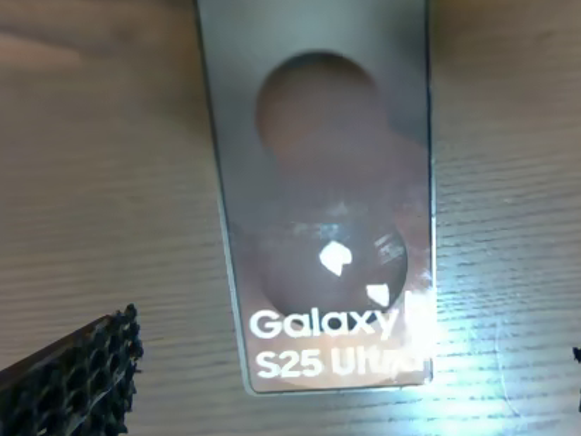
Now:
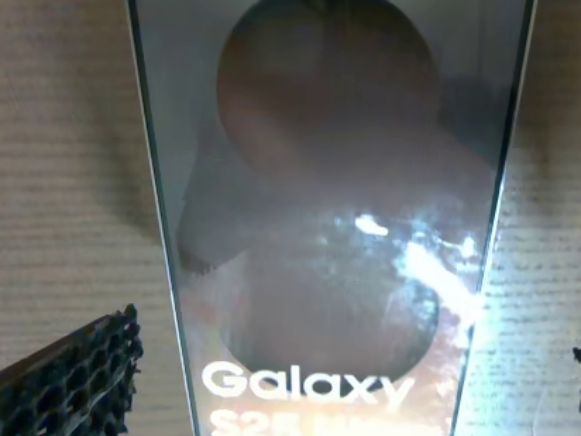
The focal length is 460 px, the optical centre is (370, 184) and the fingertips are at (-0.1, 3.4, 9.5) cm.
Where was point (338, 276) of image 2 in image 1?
[339, 242]
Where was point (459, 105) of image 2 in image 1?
[398, 112]
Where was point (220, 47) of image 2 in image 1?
[255, 96]
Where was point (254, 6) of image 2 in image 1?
[274, 70]
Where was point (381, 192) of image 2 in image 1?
[363, 180]
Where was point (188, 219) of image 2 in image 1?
[242, 207]
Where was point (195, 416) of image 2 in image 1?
[246, 358]
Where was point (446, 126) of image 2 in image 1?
[390, 126]
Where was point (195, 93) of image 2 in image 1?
[242, 123]
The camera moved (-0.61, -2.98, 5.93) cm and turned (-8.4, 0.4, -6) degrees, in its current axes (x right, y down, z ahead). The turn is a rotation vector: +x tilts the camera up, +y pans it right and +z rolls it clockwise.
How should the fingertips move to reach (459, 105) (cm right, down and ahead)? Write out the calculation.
In image 1: (398, 112)
Lens distortion: small
With the camera's turn undone = (398, 112) rotated by (8.4, -0.4, 6) degrees = (407, 44)
Shift in y = 44 − 105 = -61 px
Pixels from centre = 44 − 184 = -140 px
Depth = (focal length × move down − pixels from centre × move ahead) / shift = (460 × (-2.98) − (-140) × 5.93) / (-61) = (-1370.8 − (-830.2)) / (-61) = -540.6 / (-61) = 8.9 cm
Right of the camera = (x − centre x) × depth / focal length = (459 − 370) × 8.9 / 460 = 1.7 cm
Down from the camera = (y − centre y) × depth / focal length = (105 − 184) × 8.9 / 460 = -1.5 cm
From the fingertips = (right, down, depth) − fingertips = (1.7, -1.5, 8.9) − (-0.1, 3.4, 9.5) = (1.8, -4.9, -0.6) cm
Would the fingertips close on that exact spot? no
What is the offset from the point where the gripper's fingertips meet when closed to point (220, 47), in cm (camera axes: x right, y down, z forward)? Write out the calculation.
In image 1: (255, 96)
Lens distortion: small
With the camera's turn undone = (255, 96) rotated by (8.4, -0.4, 6) degrees = (261, 11)
Shift in x = 261 − 220 = 41 px
Pixels from centre = 261 − 370 = -109 px
Depth = (focal length × move right − pixels from centre × move ahead) / shift = (460 × (-0.61) − (-109) × 5.93) / 41 = (-280.6 − (-646.37)) / 41 = 365.77 / 41 = 8.9 cm
Right of the camera = (x − centre x) × depth / focal length = (220 − 370) × 8.9 / 460 = -2.9 cm
Down from the camera = (y − centre y) × depth / focal length = (47 − 184) × 8.9 / 460 = -2.7 cm
From the fingertips = (right, down, depth) − fingertips = (-2.9, -2.7, 8.9) − (-0.1, 3.4, 9.5) = (-2.8, -6.1, -0.6) cm
Would the fingertips close on that exact spot? no
